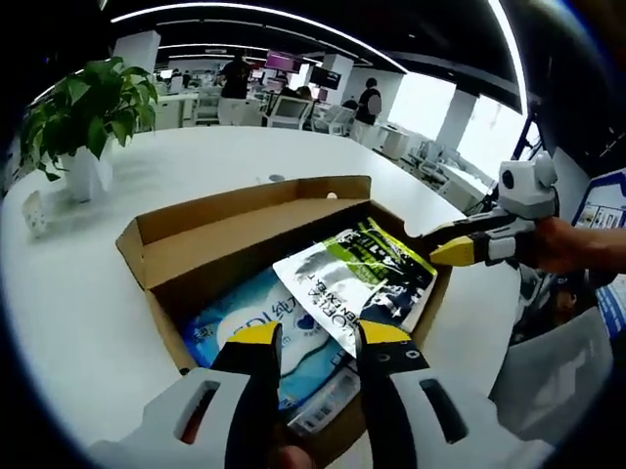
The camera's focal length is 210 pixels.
Between the spot at pixel (272, 63) and the open cardboard shoe box located at (161, 249), the one that lies farther from the camera is the spot at pixel (272, 63).
The straight-line distance between the spot at pixel (357, 147) and the open cardboard shoe box located at (161, 249) is 1040 millimetres.
Relative to the camera, the spot at pixel (393, 88) sits at a depth of 4557 millimetres.
